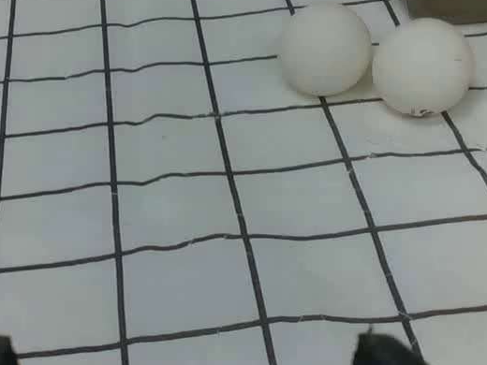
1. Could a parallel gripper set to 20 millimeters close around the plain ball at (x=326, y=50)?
Nope.
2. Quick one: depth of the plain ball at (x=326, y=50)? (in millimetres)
361
